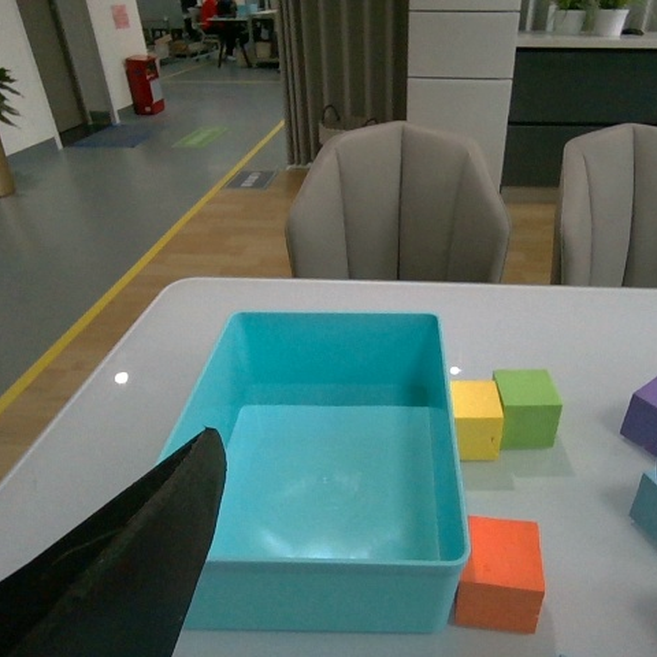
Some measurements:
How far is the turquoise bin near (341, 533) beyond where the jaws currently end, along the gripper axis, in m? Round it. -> 0.26 metres
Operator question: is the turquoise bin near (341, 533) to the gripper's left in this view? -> yes
